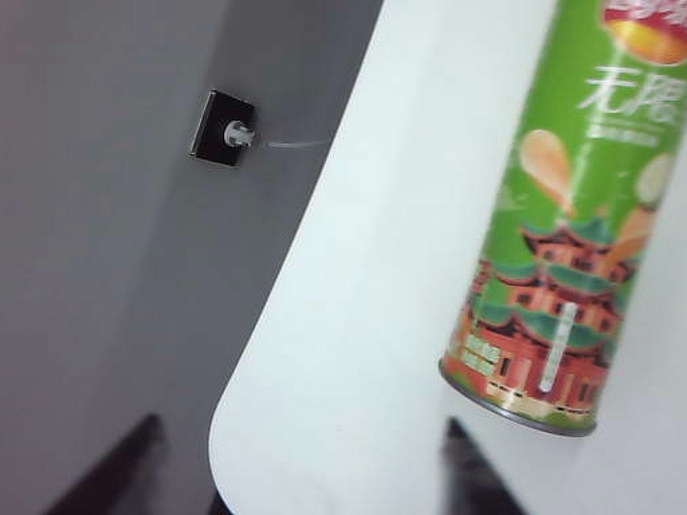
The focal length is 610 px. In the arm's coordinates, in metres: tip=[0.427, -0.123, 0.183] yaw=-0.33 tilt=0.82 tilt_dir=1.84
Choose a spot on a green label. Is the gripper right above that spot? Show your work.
Green label: pixel (611, 98)
Going straight down, the gripper lands at: (555, 352)
Offset right in the picture: about 0.023 m
Offset up in the picture: about 0.097 m
Picture right, in the arm's axes = (cos(yaw), sin(yaw)) = (cos(-0.33), sin(-0.33)) = (0.946, -0.324)
Picture up, in the arm's axes = (-sin(yaw), cos(yaw)) = (0.324, 0.946)
Move = offset right * picture right + offset up * picture up = 0.023 * (0.946, -0.324) + 0.097 * (0.324, 0.946) = (0.053, 0.084) m
Goal = tip + move = (0.427, -0.123) + (0.053, 0.084) = (0.480, -0.039) m
Length of the move = sqrt(0.053^2 + 0.084^2) = 0.099 m
Lined up (within 0.02 m)? 0.099 >= 0.02, so no
